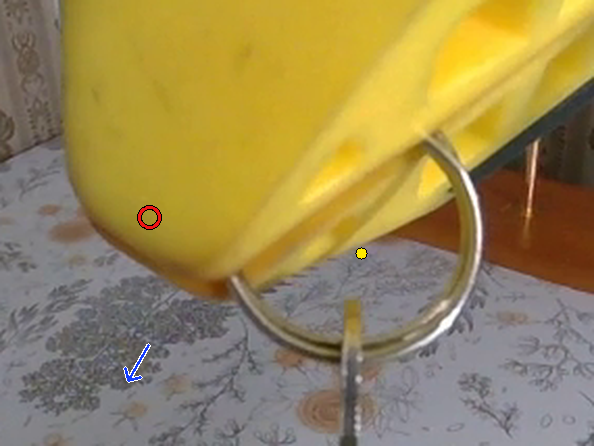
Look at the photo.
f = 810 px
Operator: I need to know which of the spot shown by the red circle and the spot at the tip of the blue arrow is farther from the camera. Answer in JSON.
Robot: {"result": "spot at the tip of the blue arrow"}
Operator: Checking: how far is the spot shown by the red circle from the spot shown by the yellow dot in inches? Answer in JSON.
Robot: {"result_in": 20.3}
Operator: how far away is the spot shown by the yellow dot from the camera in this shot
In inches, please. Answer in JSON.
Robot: {"result_in": 22.7}
